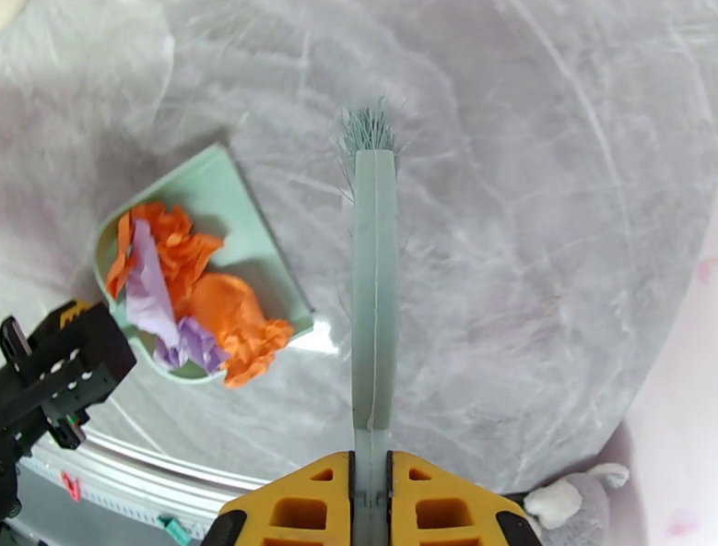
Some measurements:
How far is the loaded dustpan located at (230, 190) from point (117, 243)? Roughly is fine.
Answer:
10cm
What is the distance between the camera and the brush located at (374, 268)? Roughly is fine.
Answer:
8cm
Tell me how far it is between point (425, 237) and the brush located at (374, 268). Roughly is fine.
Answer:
20cm
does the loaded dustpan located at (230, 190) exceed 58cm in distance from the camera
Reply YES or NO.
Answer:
NO
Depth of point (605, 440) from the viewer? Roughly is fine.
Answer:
38cm
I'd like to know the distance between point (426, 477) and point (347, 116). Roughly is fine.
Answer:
22cm
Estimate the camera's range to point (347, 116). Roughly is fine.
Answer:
24cm
